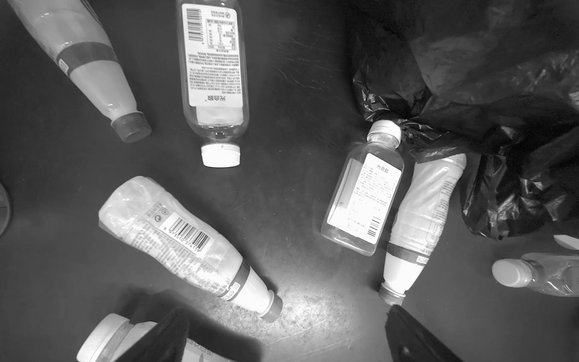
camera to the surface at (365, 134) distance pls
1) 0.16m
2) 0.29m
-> 2)
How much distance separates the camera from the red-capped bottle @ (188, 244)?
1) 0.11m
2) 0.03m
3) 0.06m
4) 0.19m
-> 4)
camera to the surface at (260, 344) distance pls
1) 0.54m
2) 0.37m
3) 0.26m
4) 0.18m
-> 3)
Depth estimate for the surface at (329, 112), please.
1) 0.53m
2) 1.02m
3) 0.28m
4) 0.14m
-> 3)
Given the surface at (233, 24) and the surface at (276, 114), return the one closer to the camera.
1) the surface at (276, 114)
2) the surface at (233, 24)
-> 2)
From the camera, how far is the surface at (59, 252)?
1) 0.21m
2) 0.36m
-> 1)
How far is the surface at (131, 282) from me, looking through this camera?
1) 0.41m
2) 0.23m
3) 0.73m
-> 2)
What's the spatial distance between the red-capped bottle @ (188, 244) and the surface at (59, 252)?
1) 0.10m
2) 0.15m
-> 2)
